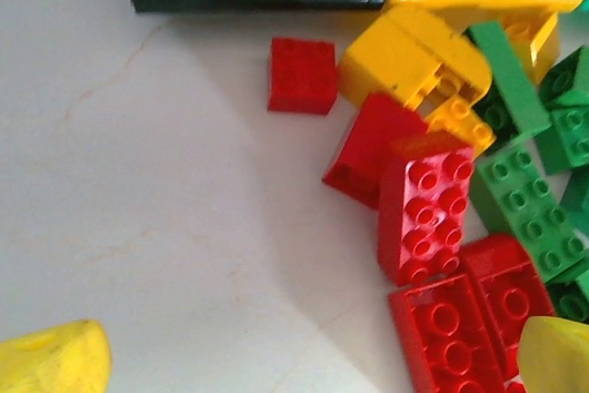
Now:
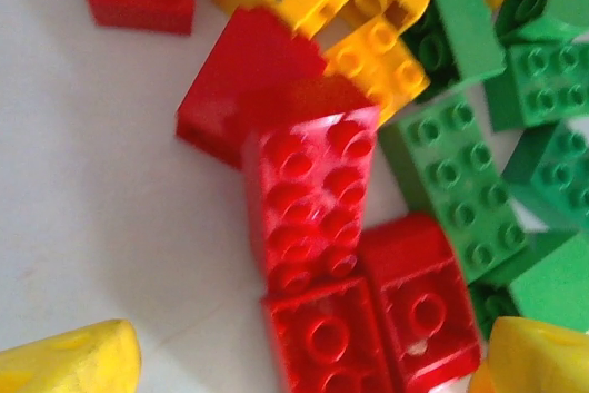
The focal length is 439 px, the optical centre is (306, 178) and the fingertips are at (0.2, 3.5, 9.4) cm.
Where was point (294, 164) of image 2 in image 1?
[425, 182]
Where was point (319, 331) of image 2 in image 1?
[437, 312]
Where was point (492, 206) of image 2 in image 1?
[555, 224]
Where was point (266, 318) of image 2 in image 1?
[394, 308]
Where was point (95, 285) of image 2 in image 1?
[275, 282]
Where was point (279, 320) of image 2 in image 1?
[409, 302]
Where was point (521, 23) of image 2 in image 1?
[558, 94]
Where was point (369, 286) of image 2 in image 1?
[470, 280]
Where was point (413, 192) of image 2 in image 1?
[492, 217]
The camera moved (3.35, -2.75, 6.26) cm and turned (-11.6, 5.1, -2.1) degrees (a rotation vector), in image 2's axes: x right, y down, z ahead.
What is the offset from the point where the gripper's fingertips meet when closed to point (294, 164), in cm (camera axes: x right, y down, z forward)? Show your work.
Match in image 1: (425, 182)
Lens distortion: small
Without the rotation = (425, 182) rotated by (11.6, -5.1, 2.1) degrees = (387, 97)
Parallax in x = 387 - 294 = 93 px
Pixels from centre = 387 - 306 = 81 px
Depth = (focal length × move right - pixels from centre × move ahead) / parallax = (439 × 3.35 - 81 × 6.26) / 93 = (1470.65 - 507.06) / 93 = 963.59 / 93 = 10.4 cm
Right of the camera = (x - centre x) × depth / focal length = (294 - 306) × 10.4 / 439 = -0.3 cm
Down from the camera = (y - centre y) × depth / focal length = (164 - 178) × 10.4 / 439 = -0.3 cm
From the fingertips = (right, down, depth) - fingertips = (-0.3, -0.3, 10.4) - (0.2, 3.5, 9.4) = (-0.5, -3.8, 1.0) cm
Between the fingers? no
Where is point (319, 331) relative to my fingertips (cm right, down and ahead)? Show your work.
Match in image 1: (437, 312)
Lens distortion: small
Without the rotation = (437, 312) rotated by (11.6, -5.1, 2.1) degrees = (388, 221)
Parallax in y = 221 - 331 = -110 px
Pixels from centre = 221 - 178 = 43 px
Depth = (focal length × move down - pixels from centre × move ahead) / parallax = (439 × (-2.75) - 43 × 6.26) / (-110) = (-1207.25 - 269.18) / (-110) = -1476.43 / (-110) = 13.4 cm
Right of the camera = (x - centre x) × depth / focal length = (319 - 306) × 13.4 / 439 = 0.4 cm
Down from the camera = (y - centre y) × depth / focal length = (331 - 178) × 13.4 / 439 = 4.7 cm
From the fingertips = (right, down, depth) - fingertips = (0.4, 4.7, 13.4) - (0.2, 3.5, 9.4) = (0.2, 1.2, 4.0) cm
Between the fingers? no
